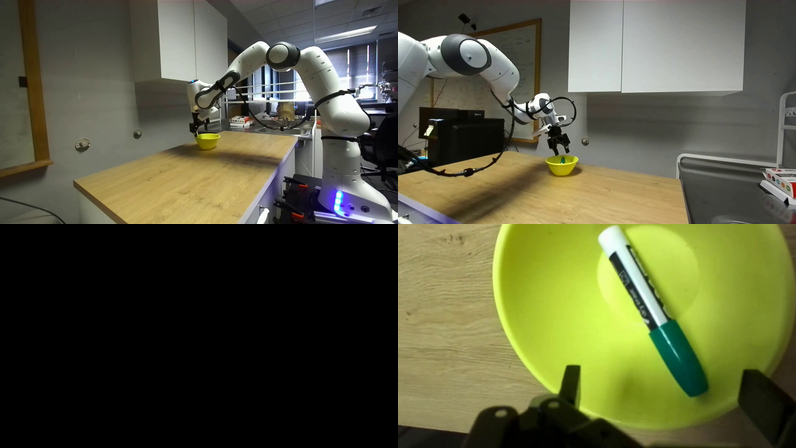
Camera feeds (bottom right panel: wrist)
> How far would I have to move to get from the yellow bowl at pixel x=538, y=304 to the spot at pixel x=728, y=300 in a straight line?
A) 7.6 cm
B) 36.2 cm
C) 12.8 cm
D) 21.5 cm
C)
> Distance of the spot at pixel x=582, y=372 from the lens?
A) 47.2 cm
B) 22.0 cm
B)
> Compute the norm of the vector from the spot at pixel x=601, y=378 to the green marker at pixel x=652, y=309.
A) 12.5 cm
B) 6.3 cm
B)
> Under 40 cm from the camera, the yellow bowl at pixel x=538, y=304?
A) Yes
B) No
A)
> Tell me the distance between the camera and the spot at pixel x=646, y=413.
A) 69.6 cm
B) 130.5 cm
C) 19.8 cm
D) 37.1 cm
C)
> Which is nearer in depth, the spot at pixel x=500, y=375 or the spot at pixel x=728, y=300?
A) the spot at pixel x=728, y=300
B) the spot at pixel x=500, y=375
A)
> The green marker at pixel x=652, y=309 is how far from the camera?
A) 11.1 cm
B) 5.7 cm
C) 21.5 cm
C)
